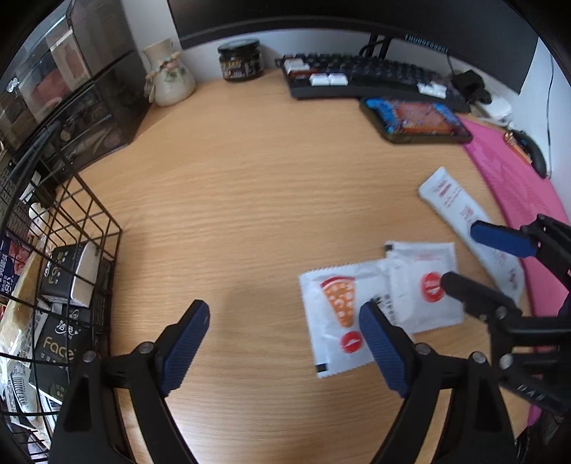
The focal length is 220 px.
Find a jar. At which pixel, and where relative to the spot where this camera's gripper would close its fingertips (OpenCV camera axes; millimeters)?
[240, 59], offset (-62, -301, 101)

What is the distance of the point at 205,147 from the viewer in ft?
0.65

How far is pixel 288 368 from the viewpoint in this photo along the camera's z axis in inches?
4.47

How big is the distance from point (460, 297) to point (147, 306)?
0.689 feet

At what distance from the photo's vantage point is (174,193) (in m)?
0.17

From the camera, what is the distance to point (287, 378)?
0.11 meters

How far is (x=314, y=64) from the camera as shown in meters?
0.23

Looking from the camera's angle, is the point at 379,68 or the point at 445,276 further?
the point at 379,68

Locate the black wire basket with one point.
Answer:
[71, 250]

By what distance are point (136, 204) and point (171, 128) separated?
0.12 meters

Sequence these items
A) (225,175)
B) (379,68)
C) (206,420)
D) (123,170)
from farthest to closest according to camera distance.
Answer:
1. (379,68)
2. (123,170)
3. (225,175)
4. (206,420)

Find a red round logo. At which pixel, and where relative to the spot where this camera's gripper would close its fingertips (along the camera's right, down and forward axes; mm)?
(425,286), offset (98, -5, -5)

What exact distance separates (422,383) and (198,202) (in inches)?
7.20

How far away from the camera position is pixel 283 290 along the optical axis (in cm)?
13.4

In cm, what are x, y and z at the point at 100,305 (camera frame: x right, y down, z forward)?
(-13.9, 4.8, 11.8)

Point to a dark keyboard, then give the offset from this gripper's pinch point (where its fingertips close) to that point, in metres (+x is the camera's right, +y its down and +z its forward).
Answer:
(364, 77), offset (0.108, -0.253, 0.083)

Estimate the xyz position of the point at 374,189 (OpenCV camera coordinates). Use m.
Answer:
(0.074, -0.043, 0.163)

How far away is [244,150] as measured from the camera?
19.0 centimetres

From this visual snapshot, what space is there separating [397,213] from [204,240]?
0.15m

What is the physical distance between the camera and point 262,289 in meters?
0.14

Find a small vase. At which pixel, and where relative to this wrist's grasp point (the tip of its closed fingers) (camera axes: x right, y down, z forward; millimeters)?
(168, 77), offset (-166, -274, 86)

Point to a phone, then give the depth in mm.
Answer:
[414,120], 189 mm

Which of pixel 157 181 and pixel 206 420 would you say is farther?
pixel 157 181
